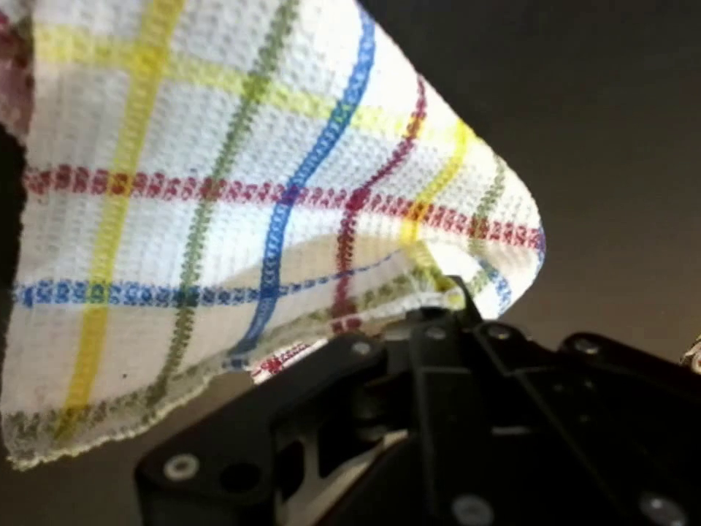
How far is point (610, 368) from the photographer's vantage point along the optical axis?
4.51 inches

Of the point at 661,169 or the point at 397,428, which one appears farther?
the point at 661,169

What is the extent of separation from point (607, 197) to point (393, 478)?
28.0 centimetres

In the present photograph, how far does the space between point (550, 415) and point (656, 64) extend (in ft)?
0.797

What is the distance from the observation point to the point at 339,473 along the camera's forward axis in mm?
116

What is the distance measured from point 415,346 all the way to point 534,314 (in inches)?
9.86

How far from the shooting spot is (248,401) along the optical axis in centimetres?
10.2

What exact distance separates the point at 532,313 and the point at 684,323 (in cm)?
23.8

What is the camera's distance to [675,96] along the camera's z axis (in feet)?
0.954

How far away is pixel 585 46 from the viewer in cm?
23.6

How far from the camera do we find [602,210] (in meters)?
0.322

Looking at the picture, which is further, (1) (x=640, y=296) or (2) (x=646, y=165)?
(1) (x=640, y=296)

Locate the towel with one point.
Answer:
(238, 168)

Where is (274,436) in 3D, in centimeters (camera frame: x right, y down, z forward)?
(-1.3, 3.0, 9.4)

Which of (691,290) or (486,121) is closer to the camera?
(486,121)

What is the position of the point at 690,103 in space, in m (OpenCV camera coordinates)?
(0.189, -0.089, 0.301)

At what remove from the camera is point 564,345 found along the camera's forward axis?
0.420 feet

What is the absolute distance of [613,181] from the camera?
310 millimetres
